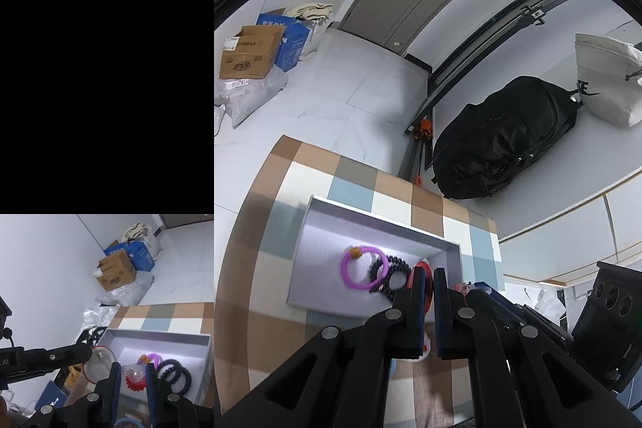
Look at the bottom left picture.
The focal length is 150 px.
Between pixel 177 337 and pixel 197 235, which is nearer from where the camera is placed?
pixel 177 337

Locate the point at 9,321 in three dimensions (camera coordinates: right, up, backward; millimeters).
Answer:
(-607, 7, -820)

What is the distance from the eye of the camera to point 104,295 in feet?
4.017

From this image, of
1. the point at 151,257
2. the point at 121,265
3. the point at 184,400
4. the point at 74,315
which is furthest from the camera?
the point at 151,257

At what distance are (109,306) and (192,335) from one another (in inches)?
40.57

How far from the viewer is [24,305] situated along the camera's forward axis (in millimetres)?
884

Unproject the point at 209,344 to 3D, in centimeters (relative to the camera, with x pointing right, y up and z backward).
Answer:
(11.2, -2.6, -14.3)

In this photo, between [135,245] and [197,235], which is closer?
[135,245]

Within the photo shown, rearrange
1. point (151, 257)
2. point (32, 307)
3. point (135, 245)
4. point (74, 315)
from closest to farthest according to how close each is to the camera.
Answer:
point (32, 307), point (74, 315), point (135, 245), point (151, 257)

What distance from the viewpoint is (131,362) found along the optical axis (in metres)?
0.273

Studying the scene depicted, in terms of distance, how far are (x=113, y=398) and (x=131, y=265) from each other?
46.76 inches

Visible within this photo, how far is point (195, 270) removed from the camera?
975mm

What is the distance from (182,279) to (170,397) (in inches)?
44.33

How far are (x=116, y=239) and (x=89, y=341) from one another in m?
1.053

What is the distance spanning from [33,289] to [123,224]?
121.3 cm

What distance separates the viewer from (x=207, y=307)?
24.6 cm

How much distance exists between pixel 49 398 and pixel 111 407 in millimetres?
942

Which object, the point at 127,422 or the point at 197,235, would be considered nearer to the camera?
the point at 127,422

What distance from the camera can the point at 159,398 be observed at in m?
0.073

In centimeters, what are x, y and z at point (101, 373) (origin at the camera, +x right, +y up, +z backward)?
(-0.6, -5.4, -15.2)

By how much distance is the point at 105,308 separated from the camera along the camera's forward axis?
3.780ft

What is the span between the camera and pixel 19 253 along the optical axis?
2.701 feet

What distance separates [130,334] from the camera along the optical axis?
25.3cm
